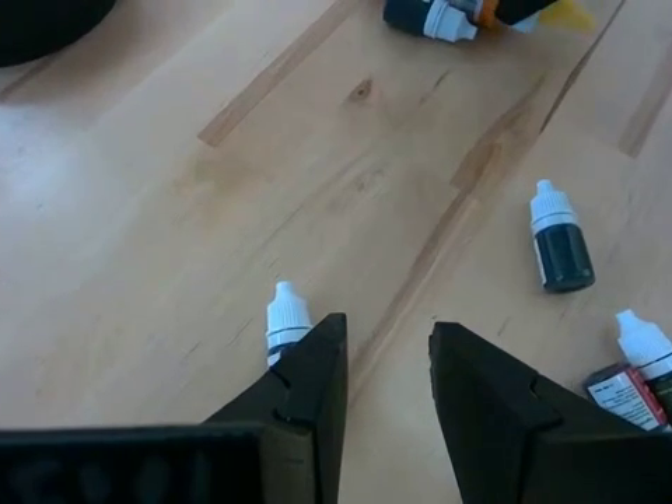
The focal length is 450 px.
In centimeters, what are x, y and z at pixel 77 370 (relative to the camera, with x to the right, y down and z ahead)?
(-9.7, 4.4, 17.2)

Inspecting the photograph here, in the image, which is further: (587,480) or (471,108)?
(471,108)

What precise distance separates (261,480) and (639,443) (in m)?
0.034

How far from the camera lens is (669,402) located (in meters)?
0.152

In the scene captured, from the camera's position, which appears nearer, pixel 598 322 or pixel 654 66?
pixel 598 322

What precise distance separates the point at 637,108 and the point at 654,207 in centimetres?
5.7

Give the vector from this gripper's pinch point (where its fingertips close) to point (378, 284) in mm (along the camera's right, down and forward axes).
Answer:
(3, -7, 76)

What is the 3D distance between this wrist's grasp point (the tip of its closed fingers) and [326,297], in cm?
7.6

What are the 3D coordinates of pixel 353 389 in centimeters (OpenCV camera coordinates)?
(0.7, 5.1, 16.9)

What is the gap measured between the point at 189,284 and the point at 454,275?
108 mm

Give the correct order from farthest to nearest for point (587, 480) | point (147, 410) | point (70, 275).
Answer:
point (70, 275)
point (147, 410)
point (587, 480)

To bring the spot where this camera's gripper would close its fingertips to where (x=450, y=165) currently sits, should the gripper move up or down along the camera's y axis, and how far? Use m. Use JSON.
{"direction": "up", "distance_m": 0.060}

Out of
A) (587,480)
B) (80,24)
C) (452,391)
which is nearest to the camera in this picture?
(587,480)

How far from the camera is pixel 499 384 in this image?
0.071m

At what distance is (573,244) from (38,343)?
0.691 feet

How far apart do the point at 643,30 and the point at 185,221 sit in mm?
263

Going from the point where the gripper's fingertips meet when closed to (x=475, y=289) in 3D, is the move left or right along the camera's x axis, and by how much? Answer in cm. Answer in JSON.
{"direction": "right", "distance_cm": 4.3}

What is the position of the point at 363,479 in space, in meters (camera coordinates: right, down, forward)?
(0.010, 0.079, 0.157)

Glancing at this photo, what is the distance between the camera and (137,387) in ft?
0.557

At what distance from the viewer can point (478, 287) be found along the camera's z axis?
0.184 m

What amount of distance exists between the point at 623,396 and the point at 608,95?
155 mm

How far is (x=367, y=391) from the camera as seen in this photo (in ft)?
0.552

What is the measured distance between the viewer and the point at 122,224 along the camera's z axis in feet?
0.645

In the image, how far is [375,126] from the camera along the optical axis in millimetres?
217

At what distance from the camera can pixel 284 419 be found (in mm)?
60

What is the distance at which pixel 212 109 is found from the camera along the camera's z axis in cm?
22.1

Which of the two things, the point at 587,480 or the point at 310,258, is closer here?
the point at 587,480
